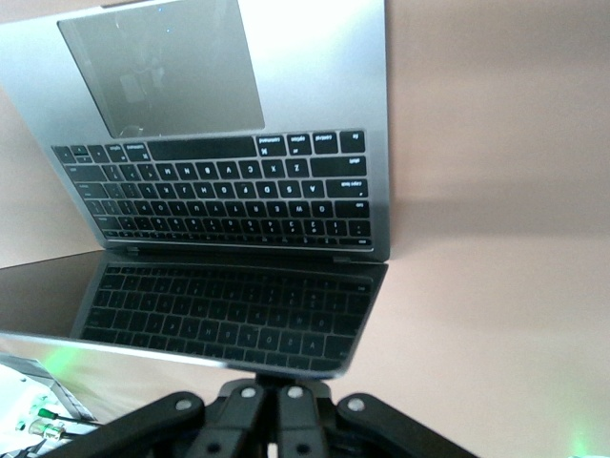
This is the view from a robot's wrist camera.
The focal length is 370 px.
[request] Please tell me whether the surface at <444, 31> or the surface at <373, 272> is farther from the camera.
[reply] The surface at <373, 272>.
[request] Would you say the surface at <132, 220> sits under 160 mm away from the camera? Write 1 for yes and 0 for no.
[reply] 0
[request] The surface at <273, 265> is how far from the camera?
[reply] 323 mm.
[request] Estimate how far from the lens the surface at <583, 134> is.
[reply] 223 mm.
